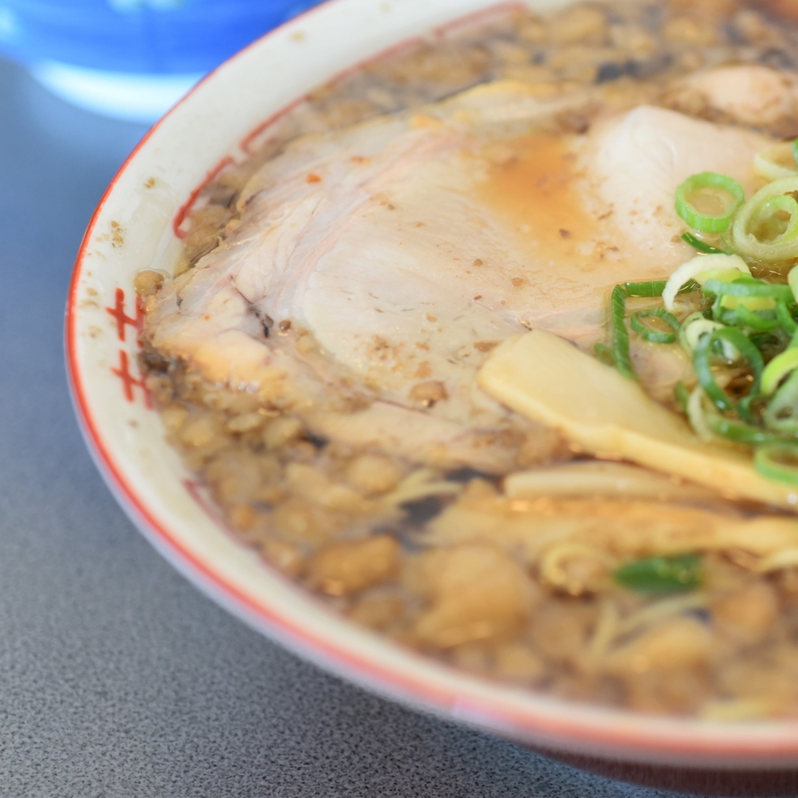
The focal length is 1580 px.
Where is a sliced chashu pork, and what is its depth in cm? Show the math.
Location: (435, 260)
Edges: (172, 356), (754, 133)
Size in the image = √((754 - 172)² + (356 - 133)²) = 623 px
Actual size ≈ 9.6 cm
Depth = focal length × actual size / size in the image = 1580 × 9.6 / 623 = 24.3 cm
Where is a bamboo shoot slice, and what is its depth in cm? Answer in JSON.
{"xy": [617, 416], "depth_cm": 21.6}
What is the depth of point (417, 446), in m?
0.218
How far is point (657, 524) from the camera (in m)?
0.206
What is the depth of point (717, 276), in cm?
22.8
